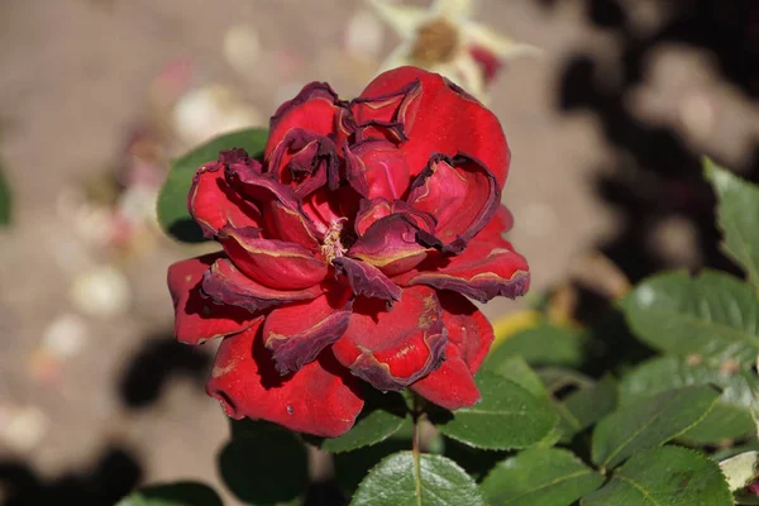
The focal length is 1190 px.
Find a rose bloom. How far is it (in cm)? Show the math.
Location: (351, 254)
Opposite edges: (227, 411), (475, 100)
Span in the image = √((475 − 227)² + (411 − 100)²) = 398 px
Physical span ≈ 9.4 cm
Distance from the camera = focal length × physical span / span in the image = 1190 × 9.4 / 398 = 28.1 cm
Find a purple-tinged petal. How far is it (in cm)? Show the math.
Location: (475, 272)
Opposite edges: (394, 278), (528, 271)
Span in the image = √((528 − 394)² + (278 − 271)²) = 134 px
Physical span ≈ 3.1 cm
Distance from the camera = focal length × physical span / span in the image = 1190 × 3.1 / 134 = 27.5 cm
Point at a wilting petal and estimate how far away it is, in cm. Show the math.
Location: (287, 394)
Opposite edges: (214, 367), (359, 411)
Span in the image = √((359 − 214)² + (411 − 367)²) = 152 px
Physical span ≈ 3.6 cm
Distance from the camera = focal length × physical span / span in the image = 1190 × 3.6 / 152 = 28.2 cm
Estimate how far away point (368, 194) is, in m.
0.282
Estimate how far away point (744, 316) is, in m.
0.374
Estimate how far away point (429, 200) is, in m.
0.280
